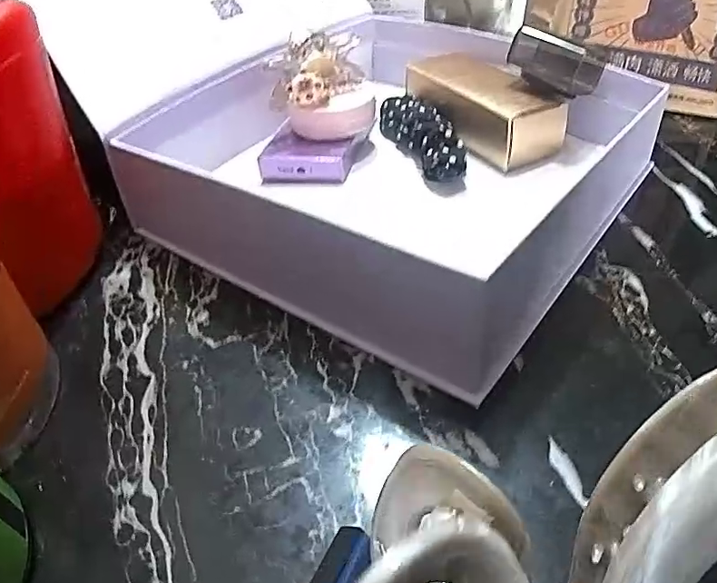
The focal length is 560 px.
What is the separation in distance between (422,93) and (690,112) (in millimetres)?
220

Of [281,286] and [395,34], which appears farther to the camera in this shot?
[395,34]

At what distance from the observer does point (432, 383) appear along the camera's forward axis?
20.3 centimetres

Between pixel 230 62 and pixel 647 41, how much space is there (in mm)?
284

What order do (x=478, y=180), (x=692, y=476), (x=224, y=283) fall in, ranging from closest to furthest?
1. (x=692, y=476)
2. (x=224, y=283)
3. (x=478, y=180)

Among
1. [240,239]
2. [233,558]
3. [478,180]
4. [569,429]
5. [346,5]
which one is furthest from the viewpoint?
[346,5]

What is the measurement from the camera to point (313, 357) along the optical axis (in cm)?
22.2

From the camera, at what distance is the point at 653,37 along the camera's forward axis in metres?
0.338

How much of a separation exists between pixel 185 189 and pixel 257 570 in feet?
0.526

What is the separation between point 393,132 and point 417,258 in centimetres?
18.4

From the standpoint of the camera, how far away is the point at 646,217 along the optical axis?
27.4cm

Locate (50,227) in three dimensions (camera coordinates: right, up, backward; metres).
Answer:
(-0.155, 0.038, -0.247)

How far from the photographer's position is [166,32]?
11.58 inches

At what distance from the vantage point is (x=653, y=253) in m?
0.251

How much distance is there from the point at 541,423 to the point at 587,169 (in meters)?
0.101

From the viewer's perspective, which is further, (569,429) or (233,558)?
(569,429)

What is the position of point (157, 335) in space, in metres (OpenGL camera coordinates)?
(-0.092, -0.016, -0.242)

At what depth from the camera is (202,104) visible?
1.007 ft

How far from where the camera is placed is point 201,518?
0.175 meters

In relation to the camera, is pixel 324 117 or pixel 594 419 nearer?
pixel 594 419

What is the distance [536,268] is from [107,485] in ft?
0.589

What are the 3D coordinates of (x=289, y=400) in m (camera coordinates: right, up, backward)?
(-0.026, -0.040, -0.207)

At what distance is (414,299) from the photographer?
0.183m
